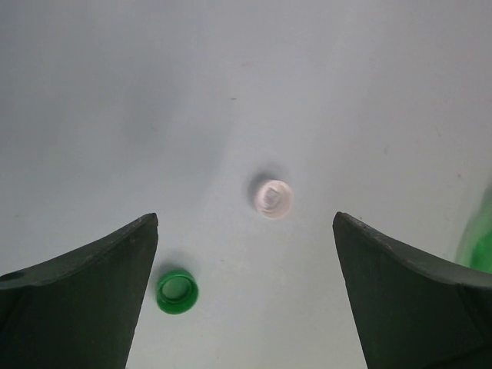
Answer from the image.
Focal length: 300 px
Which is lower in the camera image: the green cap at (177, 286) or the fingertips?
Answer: the green cap at (177, 286)
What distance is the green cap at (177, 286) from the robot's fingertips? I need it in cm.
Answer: 10.4 cm
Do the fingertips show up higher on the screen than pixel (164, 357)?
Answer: yes
